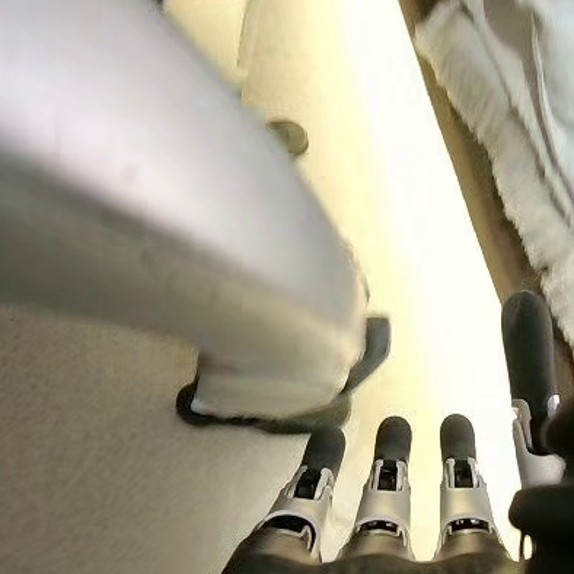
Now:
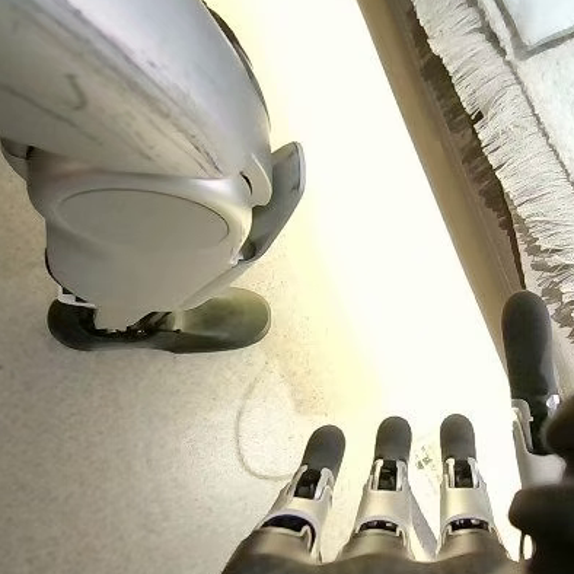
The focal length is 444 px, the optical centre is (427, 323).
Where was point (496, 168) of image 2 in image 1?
[558, 315]
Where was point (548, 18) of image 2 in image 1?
out of view
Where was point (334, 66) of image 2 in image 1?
[429, 193]
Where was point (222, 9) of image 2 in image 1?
[342, 149]
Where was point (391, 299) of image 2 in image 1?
[461, 403]
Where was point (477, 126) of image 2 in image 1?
[542, 277]
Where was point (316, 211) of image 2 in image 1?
[402, 319]
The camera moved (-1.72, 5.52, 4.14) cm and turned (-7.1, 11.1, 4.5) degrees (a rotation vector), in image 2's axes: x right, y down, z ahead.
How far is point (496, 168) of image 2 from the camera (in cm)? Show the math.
Same point in image 1: (558, 315)
Lens distortion: small
Without the rotation = (558, 315) rotated by (7.1, -11.1, -4.5) degrees = (466, 254)
Parallax in y = 254 − 168 = 86 px
Pixels from centre = 254 − 323 = -69 px
Depth = (focal length × move down − pixels from centre × move ahead) ÷ parallax = (444 × 5.52 − (-69) × 4.14) ÷ 86 = (2450.88 − (-285.66)) ÷ 86 = 2736.54 ÷ 86 = 31.8 cm
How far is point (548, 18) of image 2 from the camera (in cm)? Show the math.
Same point in image 1: out of view, so can't triangulate
Estimated depth ≈ 27.1 cm
